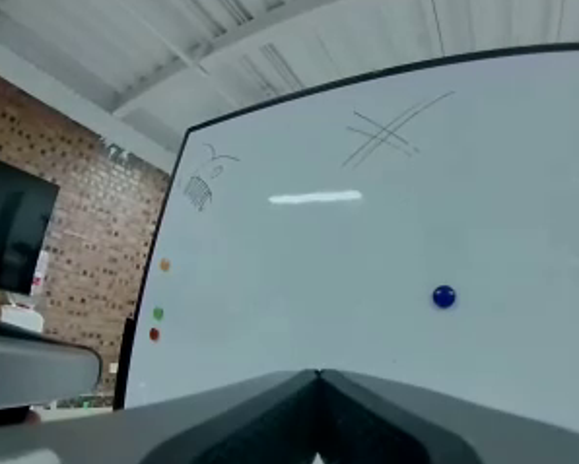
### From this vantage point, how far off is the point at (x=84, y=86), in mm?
2320 mm

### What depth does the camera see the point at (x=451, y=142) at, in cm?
41.3 cm

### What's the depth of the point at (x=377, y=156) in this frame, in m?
0.481 m

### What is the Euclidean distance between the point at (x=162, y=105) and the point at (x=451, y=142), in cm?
267.8 cm

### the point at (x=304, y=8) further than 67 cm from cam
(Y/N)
Y

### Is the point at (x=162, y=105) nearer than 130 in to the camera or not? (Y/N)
Y

